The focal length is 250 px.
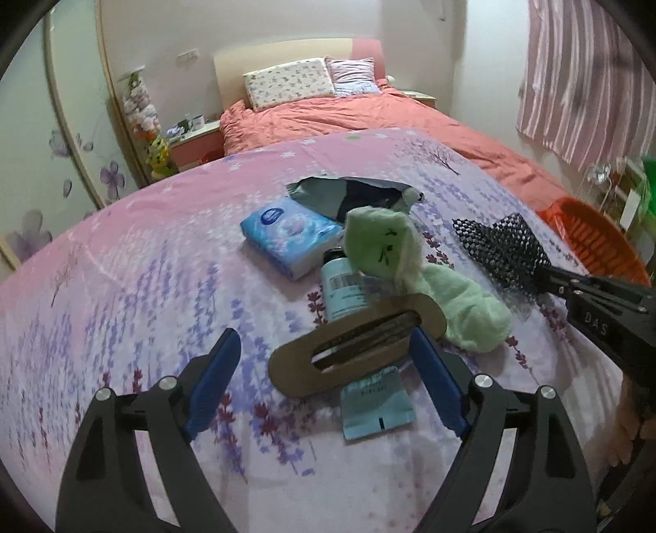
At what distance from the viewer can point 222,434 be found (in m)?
0.11

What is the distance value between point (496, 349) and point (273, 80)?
2.04 m

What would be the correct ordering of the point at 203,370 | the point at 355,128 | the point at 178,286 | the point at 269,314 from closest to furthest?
the point at 203,370 → the point at 269,314 → the point at 178,286 → the point at 355,128

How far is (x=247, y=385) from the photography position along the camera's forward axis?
13.1 centimetres

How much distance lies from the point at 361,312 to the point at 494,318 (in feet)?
0.26

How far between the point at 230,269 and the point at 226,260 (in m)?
0.01

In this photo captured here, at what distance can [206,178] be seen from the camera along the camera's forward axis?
12.02 inches

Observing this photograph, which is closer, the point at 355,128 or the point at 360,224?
the point at 360,224

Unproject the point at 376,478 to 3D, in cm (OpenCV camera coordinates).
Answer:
(2.5, 10.7, 9.3)

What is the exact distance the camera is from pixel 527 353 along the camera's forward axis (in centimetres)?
12.6

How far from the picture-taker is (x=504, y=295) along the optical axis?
158 millimetres

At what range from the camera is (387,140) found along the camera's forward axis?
0.35 meters

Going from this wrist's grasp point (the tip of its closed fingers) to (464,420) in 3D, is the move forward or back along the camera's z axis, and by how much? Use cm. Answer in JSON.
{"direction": "back", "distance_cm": 7.5}

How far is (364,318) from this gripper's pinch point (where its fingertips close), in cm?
2.2

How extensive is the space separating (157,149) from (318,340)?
2.11 meters

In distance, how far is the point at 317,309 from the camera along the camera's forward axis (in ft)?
0.53

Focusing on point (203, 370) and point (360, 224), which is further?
point (360, 224)

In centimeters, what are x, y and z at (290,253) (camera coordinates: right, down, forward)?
(-2.5, -1.0, 17.1)

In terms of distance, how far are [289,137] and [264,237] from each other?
3.518ft

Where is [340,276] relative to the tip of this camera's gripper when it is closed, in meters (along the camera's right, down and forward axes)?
(0.008, -0.030, 0.018)

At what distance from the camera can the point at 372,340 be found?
12.1 centimetres

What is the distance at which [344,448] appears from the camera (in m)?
0.11

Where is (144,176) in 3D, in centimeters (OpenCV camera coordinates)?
(-160.2, -80.4, 167.4)

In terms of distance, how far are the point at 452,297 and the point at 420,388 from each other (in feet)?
0.19

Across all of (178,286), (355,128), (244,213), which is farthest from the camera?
(355,128)

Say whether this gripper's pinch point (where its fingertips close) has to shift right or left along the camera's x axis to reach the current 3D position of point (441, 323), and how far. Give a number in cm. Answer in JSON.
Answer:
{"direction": "right", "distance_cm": 6.3}

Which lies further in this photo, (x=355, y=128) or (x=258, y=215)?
(x=355, y=128)
